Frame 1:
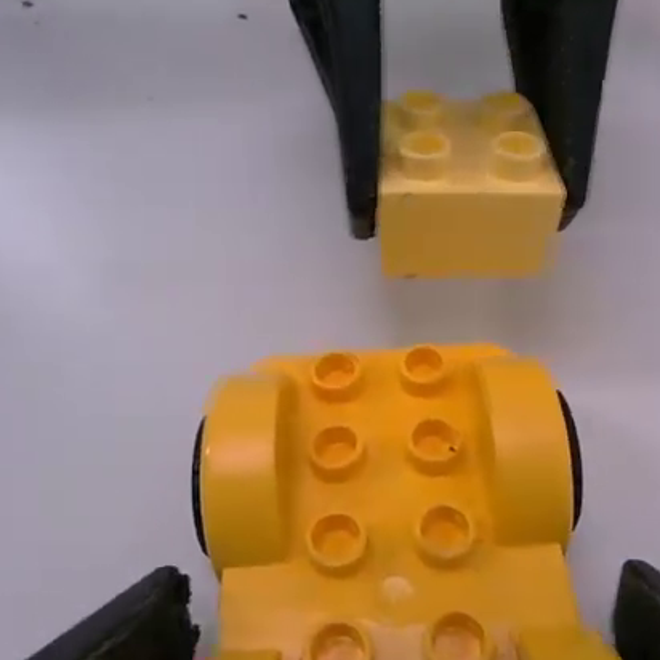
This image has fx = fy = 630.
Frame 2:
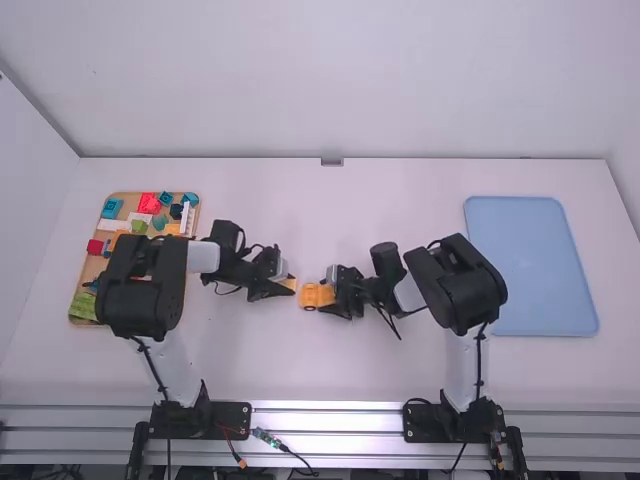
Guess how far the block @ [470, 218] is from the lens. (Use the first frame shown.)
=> I'd say 110 millimetres.
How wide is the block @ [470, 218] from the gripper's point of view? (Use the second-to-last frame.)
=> About 32 millimetres across.
